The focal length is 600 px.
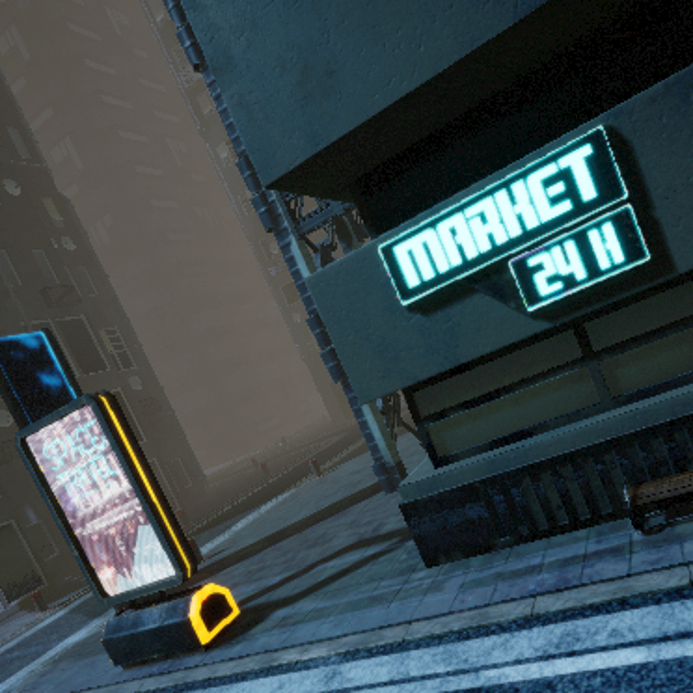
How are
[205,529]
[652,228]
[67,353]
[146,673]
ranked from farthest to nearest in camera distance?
[67,353] → [205,529] → [146,673] → [652,228]

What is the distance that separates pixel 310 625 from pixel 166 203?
5421cm

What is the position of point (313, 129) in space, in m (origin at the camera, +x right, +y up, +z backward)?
(-0.28, 2.09, -6.38)

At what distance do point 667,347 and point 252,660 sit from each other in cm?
534

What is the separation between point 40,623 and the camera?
1435cm

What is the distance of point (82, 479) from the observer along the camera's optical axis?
11181 millimetres

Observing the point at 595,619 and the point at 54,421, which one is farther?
the point at 54,421

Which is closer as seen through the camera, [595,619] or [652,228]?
[595,619]

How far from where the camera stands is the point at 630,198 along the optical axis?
513cm

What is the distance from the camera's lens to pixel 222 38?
6682mm

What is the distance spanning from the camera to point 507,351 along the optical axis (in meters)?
6.06

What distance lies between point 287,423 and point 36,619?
142 ft

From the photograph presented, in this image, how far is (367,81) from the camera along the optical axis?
19.9ft

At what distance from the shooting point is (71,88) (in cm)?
5380

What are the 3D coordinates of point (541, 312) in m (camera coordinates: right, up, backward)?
(1.86, 0.30, -5.61)

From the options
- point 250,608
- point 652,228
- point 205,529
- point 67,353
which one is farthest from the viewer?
point 67,353

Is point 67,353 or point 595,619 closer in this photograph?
point 595,619

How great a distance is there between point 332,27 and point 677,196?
11.6 ft

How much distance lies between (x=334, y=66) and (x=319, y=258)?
245 inches

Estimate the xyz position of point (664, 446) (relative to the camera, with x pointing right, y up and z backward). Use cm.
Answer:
(295, -93, -521)

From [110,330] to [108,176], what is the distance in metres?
30.8

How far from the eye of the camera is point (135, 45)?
62276 mm

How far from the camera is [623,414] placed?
17.7ft
